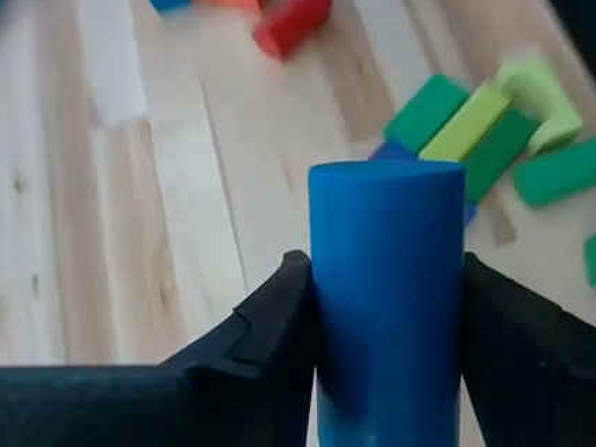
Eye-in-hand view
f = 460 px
Query: How wide is the green block at pixel (426, 113) where the fingers would close on it?
Result: Close to 2.8 cm.
Query: How far off is the green block at pixel (426, 113) from the blue cylinder at pixel (385, 205)?
Result: Approximately 24.6 cm.
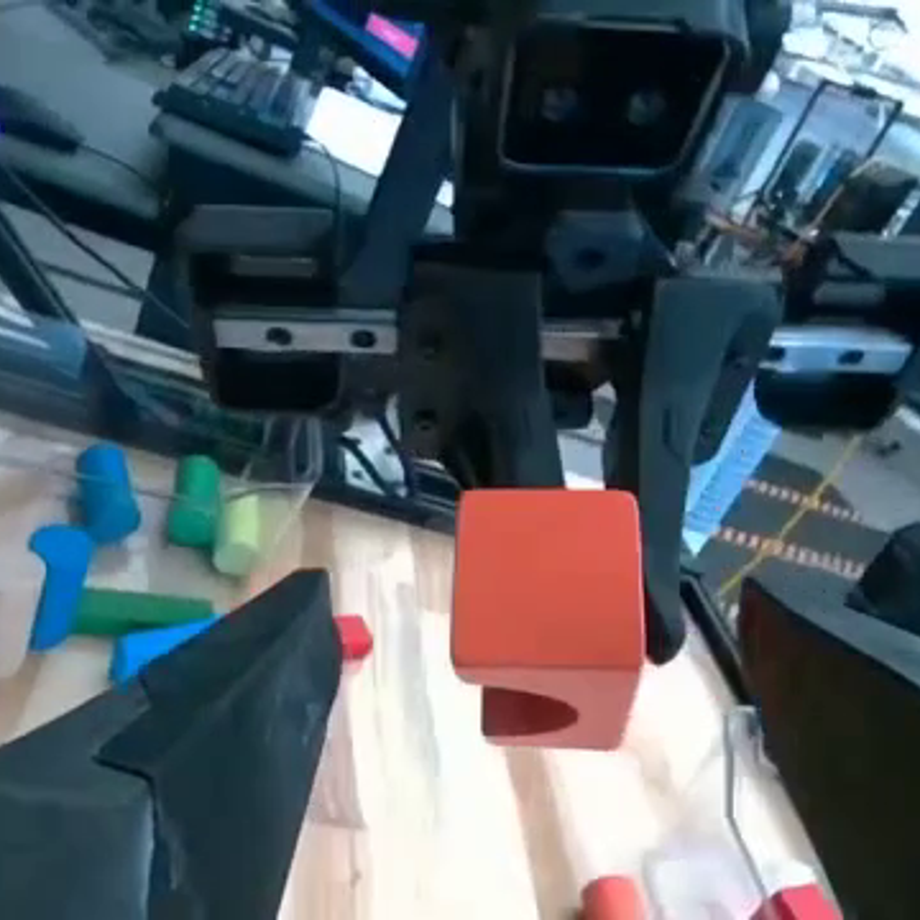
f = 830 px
Query: How wide is the orange arch block at pixel (548, 540) where the fingers would close on it?
Result: Close to 2.9 cm.
Query: How far off is the red block at pixel (366, 640) from the orange arch block at pixel (548, 540)?
Result: Approximately 40.1 cm.
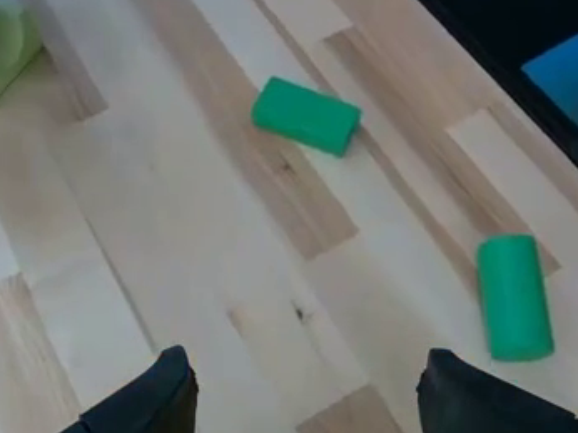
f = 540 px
Query: How wide is the green rectangular block at pixel (304, 114) where the fingers would close on it?
Result: Close to 3.2 cm.
Query: How far off is the green cylinder at pixel (508, 261) from the green rectangular block at pixel (304, 114)?
Result: Approximately 14.3 cm.
